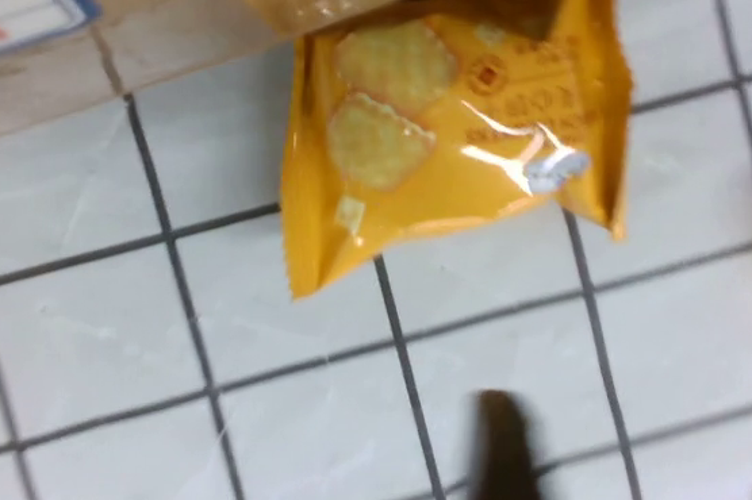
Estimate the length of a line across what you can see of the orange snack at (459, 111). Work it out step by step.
Real size ~ 7.8 cm
Opposite edges: (287, 145), (629, 79)
Apparent size = sqrt((629 - 287)**2 + (145 - 79)**2) = 348 px
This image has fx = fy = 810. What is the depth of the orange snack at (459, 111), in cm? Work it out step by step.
Depth = focal length * real size / apparent size = 810 * 7.8 / 348 = 18.2 cm
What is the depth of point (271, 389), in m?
0.21
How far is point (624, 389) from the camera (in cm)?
20.7
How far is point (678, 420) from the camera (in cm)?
20.8
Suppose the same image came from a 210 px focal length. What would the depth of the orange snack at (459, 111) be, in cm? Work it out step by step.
Depth = focal length * real size / apparent size = 210 * 7.8 / 348 = 4.7 cm
